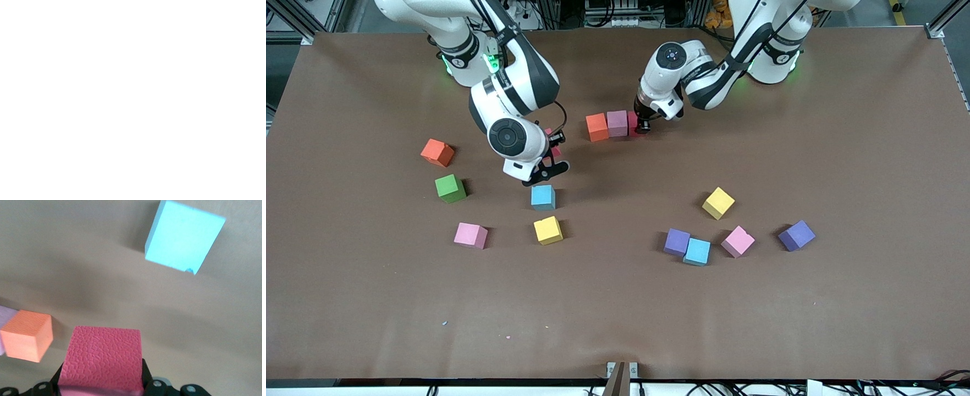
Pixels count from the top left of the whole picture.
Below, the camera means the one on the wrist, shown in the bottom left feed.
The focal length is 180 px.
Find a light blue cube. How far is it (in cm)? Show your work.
Position in the image: (183, 237)
Edge pixels: (173, 268), (193, 208)
Apparent span = √((193 - 173)² + (268 - 208)²) = 63 px
Actual span ≈ 6.0 cm
Depth = focal length × actual span / apparent span = 180 × 6.0 / 63 = 17.1 cm
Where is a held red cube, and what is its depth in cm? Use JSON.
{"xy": [101, 355], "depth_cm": 13.9}
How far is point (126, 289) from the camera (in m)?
0.28
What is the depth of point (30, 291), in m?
0.31
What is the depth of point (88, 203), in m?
0.23
